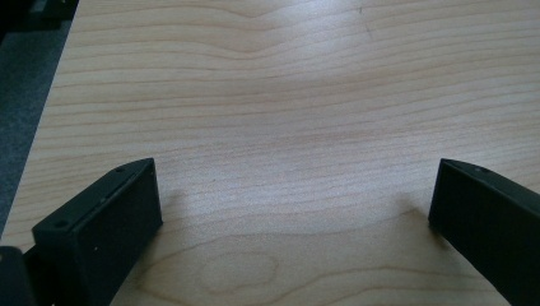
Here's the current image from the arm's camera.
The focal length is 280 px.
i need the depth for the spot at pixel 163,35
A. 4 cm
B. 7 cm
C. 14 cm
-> C
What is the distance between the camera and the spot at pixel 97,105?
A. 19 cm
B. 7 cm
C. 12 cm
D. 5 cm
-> C
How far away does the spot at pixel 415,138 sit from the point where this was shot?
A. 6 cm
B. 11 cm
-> B
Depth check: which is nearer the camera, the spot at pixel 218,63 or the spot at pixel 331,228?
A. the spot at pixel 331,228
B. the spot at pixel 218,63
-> A
